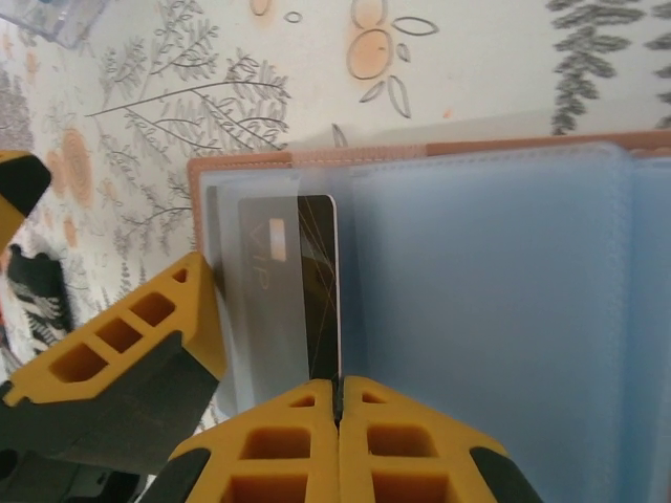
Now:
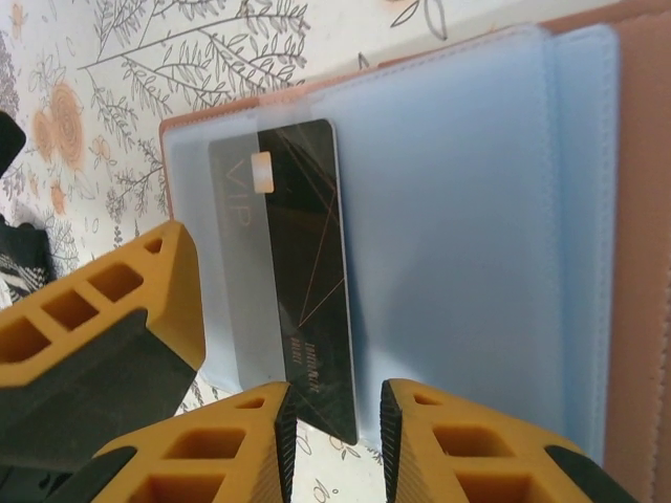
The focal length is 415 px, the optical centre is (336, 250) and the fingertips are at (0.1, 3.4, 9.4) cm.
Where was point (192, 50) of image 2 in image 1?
[186, 108]
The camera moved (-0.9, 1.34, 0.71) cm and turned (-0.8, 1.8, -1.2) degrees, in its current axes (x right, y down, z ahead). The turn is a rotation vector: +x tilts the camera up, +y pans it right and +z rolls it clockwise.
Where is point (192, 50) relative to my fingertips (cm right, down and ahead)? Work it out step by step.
Same point in image 1: (186, 108)
Lens distortion: small
Without the rotation = (186, 108) rotated by (0.8, -1.8, 1.2) degrees = (173, 96)
Disparity in y = 96 - 50 = 46 px
Pixels from centre = 96 - 250 = -154 px
Depth = (focal length * move down - pixels from centre * move ahead) / disparity = (415 * 1.34 - (-154) * 0.71) / 46 = (556.1 - (-109.34)) / 46 = 665.44 / 46 = 14.5 cm
Right of the camera = (x - centre x) * depth / focal length = (192 - 336) * 14.5 / 415 = -5.0 cm
Down from the camera = (y - centre y) * depth / focal length = (50 - 250) * 14.5 / 415 = -7.0 cm
Offset = (right, down, depth) - fingertips = (-5.0, -7.0, 14.5) - (0.1, 3.4, 9.4) = (-5.1, -10.4, 5.1) cm
Is that point where the fingertips would close? no
